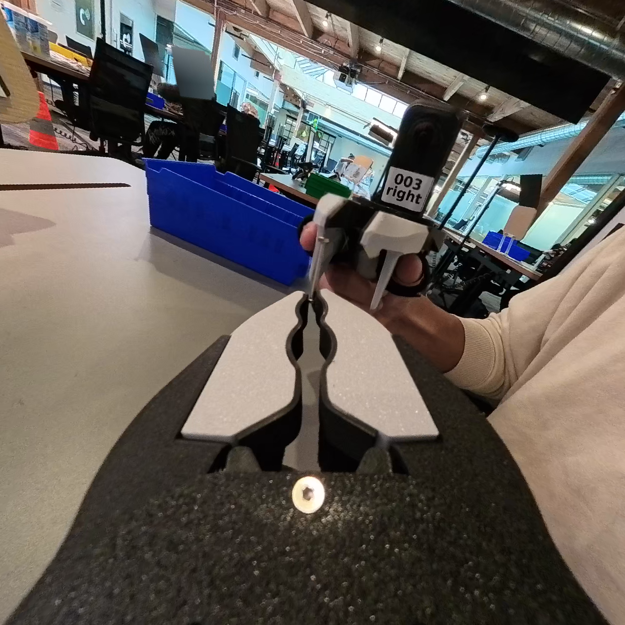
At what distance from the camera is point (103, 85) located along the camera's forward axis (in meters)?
2.07

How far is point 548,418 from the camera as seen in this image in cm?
25.3

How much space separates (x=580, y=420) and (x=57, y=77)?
10.897 feet

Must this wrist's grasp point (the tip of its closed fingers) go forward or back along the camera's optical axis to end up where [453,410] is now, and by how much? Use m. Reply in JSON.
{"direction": "back", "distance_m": 0.074}

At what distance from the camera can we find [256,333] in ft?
0.31

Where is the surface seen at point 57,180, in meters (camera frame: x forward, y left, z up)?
(0.460, 0.448, 0.231)

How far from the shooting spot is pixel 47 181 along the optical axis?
445 mm

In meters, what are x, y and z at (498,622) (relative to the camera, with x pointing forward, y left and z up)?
(0.036, -0.026, -0.043)

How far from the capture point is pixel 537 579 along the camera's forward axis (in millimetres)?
40

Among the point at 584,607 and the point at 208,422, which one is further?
the point at 208,422

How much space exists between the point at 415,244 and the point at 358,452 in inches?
4.65

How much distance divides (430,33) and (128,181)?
4.23 metres

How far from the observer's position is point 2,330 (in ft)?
0.68

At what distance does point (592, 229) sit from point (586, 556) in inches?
30.39

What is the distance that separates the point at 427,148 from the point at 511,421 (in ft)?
0.94

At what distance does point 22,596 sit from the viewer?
11.4cm

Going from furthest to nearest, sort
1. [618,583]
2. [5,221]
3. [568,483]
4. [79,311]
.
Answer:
[5,221]
[79,311]
[568,483]
[618,583]

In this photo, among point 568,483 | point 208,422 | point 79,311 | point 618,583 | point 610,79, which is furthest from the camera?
point 610,79

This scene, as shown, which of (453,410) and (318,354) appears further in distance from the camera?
(318,354)

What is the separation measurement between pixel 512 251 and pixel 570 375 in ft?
8.58

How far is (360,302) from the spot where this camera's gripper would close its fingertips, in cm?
9.2

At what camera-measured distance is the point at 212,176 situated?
1.882 ft

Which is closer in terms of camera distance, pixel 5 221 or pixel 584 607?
pixel 584 607

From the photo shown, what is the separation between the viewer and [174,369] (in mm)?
235

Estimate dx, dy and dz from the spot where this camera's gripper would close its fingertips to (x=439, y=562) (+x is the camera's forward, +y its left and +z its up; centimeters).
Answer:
(-10.2, -2.1, -4.9)

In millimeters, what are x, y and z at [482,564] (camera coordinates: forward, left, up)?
(41, -27, -39)

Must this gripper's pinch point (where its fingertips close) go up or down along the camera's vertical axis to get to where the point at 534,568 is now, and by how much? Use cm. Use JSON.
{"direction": "down", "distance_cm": 5.2}
